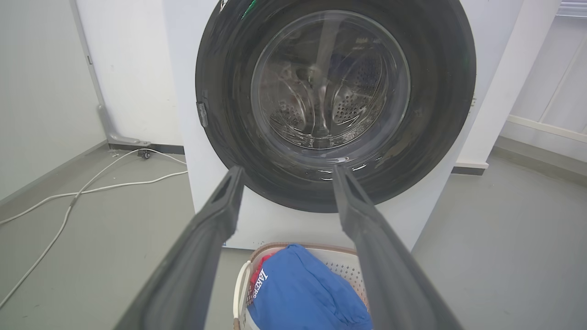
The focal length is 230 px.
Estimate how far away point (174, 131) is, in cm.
112.4
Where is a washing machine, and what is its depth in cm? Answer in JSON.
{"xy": [324, 83], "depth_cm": 46.1}
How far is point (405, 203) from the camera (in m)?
0.547
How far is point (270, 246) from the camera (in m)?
0.528
